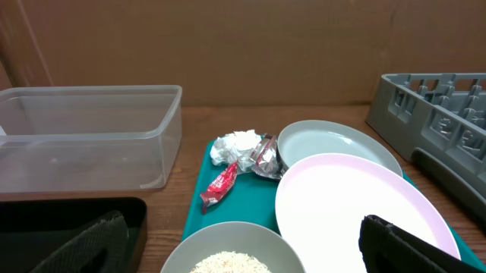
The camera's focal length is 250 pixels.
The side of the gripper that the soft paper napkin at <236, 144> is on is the left.
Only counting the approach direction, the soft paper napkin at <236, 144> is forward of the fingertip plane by 0.263 metres.
